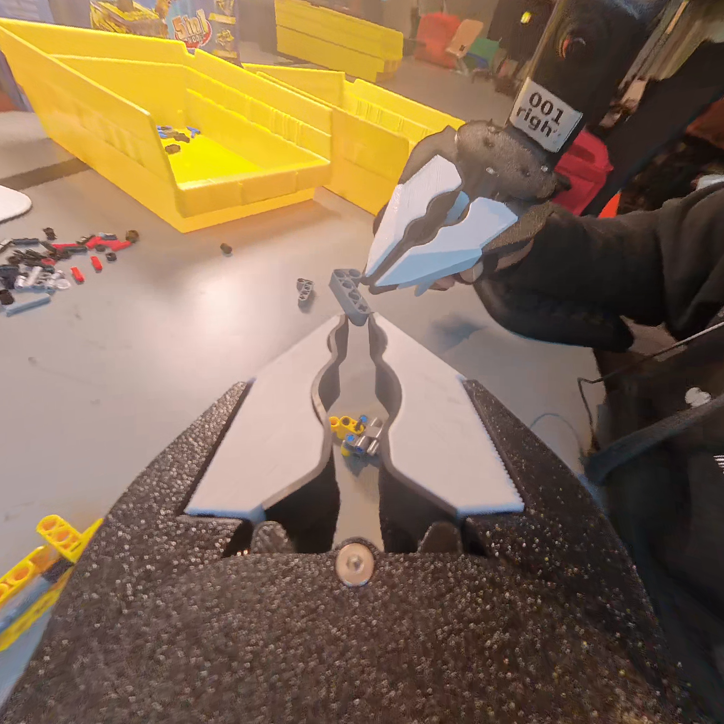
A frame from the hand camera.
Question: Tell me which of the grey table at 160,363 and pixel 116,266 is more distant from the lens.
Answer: pixel 116,266

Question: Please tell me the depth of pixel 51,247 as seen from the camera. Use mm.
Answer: ~265 mm

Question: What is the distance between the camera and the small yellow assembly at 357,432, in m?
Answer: ~0.204 m

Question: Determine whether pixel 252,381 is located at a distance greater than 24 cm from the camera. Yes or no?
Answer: no

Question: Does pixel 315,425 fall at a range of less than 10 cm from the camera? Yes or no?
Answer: yes

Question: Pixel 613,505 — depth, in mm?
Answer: ~213 mm

